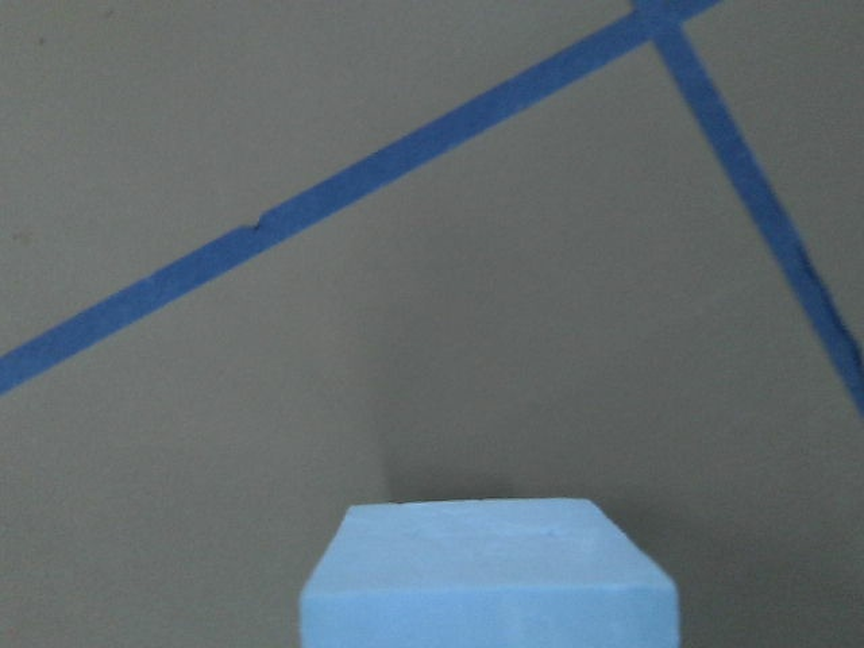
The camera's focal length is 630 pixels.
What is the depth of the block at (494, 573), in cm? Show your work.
Physical size: about 6.2 cm
Edge pixels: (312, 573), (666, 573)
Size in the image = 666 - 312 = 354 px
Distance = focal length * physical size / size in the image = 630 * 6.2 / 354 = 11.0 cm
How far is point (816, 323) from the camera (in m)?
0.183
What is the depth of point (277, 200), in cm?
18.5
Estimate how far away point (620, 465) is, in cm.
18.1
